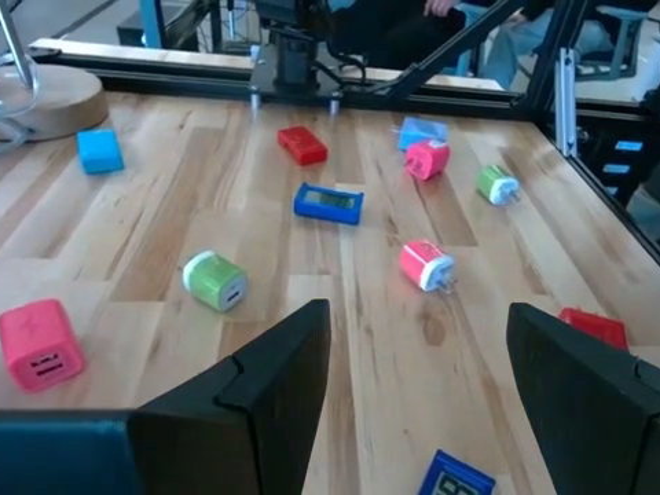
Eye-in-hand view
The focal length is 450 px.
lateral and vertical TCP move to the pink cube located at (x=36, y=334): Left: 20.6cm, down: 7.5cm.
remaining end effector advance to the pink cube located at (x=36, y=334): 12.3cm.
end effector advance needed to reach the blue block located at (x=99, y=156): 34.1cm.
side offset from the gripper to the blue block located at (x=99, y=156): Left: 28.5cm.
